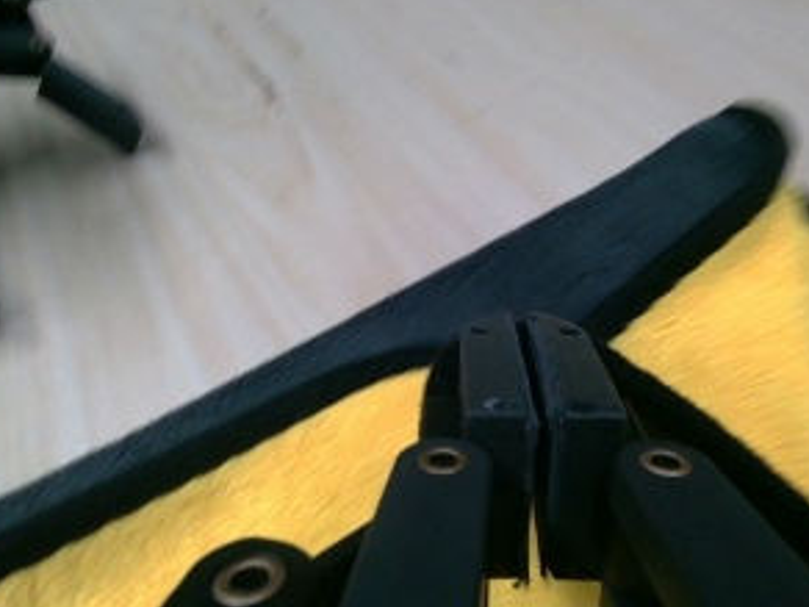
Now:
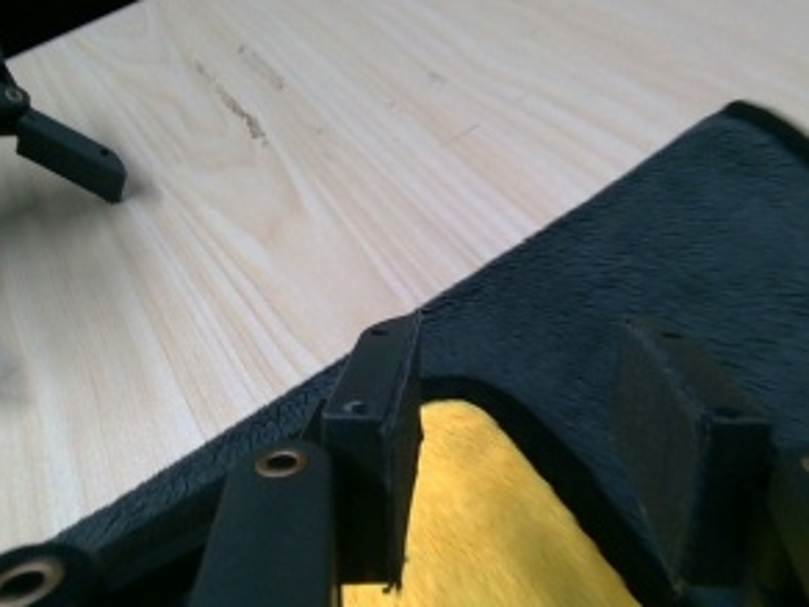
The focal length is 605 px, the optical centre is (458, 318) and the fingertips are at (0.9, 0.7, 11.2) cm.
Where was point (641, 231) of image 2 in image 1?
[637, 221]
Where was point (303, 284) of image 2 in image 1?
[310, 247]
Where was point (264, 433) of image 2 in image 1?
[269, 384]
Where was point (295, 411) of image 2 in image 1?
[297, 366]
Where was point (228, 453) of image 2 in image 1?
[232, 401]
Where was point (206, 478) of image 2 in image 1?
[210, 423]
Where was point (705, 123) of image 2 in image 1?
[704, 123]
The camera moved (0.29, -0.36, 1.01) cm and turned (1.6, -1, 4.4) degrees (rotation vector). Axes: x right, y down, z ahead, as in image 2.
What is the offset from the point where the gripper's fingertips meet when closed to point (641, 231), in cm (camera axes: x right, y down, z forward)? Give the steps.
Match in image 1: (637, 221)
Lens distortion: small
Corrected for the turn = (637, 221) rotated by (-1.6, 1, -4.4) degrees = (640, 224)
Parallax in y = 224 − 231 = -7 px, too small to triangulate
Depth by eye ≈ 18.7 cm
Right of the camera = (x − centre x) × depth / focal length = (641 − 458) × 18.7 / 605 = 5.7 cm
Down from the camera = (y − centre y) × depth / focal length = (231 − 318) × 18.7 / 605 = -2.7 cm
From the fingertips = (right, down, depth) − fingertips = (5.7, -2.7, 18.7) − (0.9, 0.7, 11.2) = (4.8, -3.4, 7.5) cm
Between the fingers? no
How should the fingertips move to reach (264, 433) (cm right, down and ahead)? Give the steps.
Match in image 1: (269, 384)
Lens distortion: small
Corrected for the turn = (269, 384) rotated by (-1.6, 1, -4.4) degrees = (286, 415)
Parallax in x = 286 − 264 = 22 px
Pixels from centre = 286 − 458 = -172 px
Depth = (focal length × move right − pixels from centre × move ahead) / parallax = (605 × 0.29 − (-172) × 1.01) / 22 = (175.45 − (-173.72)) / 22 = 349.17 / 22 = 15.9 cm
Right of the camera = (x − centre x) × depth / focal length = (264 − 458) × 15.9 / 605 = -5.1 cm
Down from the camera = (y − centre y) × depth / focal length = (433 − 318) × 15.9 / 605 = 3.0 cm
From the fingertips = (right, down, depth) − fingertips = (-5.1, 3.0, 15.9) − (0.9, 0.7, 11.2) = (-6.0, 2.3, 4.7) cm
Between the fingers? no
